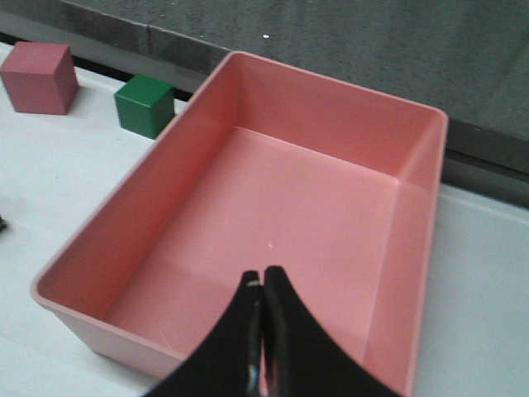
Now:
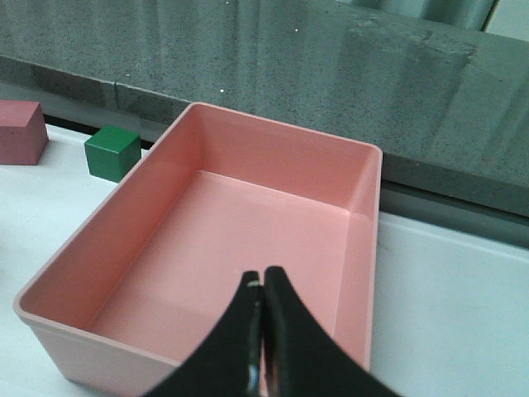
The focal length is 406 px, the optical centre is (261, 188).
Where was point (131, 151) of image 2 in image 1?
[163, 104]
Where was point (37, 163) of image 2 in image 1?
[66, 112]
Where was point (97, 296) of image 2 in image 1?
[124, 267]
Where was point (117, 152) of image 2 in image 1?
[149, 106]
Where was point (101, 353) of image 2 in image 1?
[121, 344]
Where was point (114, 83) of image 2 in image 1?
[147, 26]
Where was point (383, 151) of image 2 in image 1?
[449, 117]
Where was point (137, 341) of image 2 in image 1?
[164, 316]
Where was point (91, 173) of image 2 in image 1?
[122, 126]
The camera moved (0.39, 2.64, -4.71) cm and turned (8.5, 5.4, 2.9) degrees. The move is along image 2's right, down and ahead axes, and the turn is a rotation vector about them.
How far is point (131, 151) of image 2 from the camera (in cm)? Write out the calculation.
Match in image 1: (163, 104)
Lens distortion: small
Corrected for the turn = (163, 104) rotated by (-8.5, -5.4, -2.9) degrees = (121, 170)
Parallax in y = 170 - 151 = 19 px
Pixels from centre = 170 - 188 = -18 px
Depth = (focal length · move down - pixels from centre · move ahead) / parallax = (406 · 2.64 - (-18) · (-4.71)) / 19 = (1071.84 - 84.78) / 19 = 987.06 / 19 = 52.0 cm
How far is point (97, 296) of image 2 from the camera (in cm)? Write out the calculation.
Match in image 1: (124, 267)
Lens distortion: small
Corrected for the turn = (124, 267) rotated by (-8.5, -5.4, -2.9) degrees = (79, 345)
Parallax in y = 345 - 296 = 49 px
Pixels from centre = 345 - 188 = 157 px
Depth = (focal length · move down - pixels from centre · move ahead) / parallax = (406 · 2.64 - 157 · (-4.71)) / 49 = (1071.84 - (-739.47)) / 49 = 1811.31 / 49 = 37.0 cm
